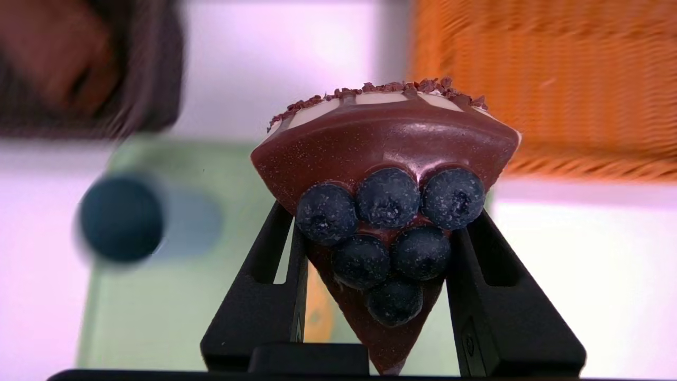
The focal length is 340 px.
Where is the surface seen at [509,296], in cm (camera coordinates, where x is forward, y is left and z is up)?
(8.3, -4.1, -2.5)

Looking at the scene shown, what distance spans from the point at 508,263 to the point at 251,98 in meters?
0.33

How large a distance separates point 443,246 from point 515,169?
7.02 inches

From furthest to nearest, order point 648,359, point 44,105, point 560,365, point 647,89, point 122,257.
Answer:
point 44,105 → point 647,89 → point 648,359 → point 122,257 → point 560,365

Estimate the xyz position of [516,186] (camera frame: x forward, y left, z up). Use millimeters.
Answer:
(328, -168, 6)

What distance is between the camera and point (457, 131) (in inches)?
3.51

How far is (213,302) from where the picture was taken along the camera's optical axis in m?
0.33

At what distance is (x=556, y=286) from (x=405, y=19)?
30.4 cm

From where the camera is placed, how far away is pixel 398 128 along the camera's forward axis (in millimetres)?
89

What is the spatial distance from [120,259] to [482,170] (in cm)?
25.6

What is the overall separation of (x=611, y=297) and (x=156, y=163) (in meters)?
0.46

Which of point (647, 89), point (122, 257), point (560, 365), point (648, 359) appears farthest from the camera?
point (647, 89)

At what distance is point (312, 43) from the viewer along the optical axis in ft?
1.21

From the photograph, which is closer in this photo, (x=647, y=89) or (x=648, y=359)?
(x=648, y=359)

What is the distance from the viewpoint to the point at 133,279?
0.34 meters

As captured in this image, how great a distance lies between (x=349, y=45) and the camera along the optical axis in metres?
0.36

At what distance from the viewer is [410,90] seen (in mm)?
103

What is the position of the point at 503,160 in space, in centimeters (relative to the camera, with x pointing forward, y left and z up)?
(9.3, -4.4, 0.9)

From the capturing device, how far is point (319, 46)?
367 millimetres

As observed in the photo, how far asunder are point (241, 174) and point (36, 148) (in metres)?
0.24

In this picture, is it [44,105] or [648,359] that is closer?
[648,359]

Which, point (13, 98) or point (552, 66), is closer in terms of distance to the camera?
point (552, 66)

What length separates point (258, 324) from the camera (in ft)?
0.25
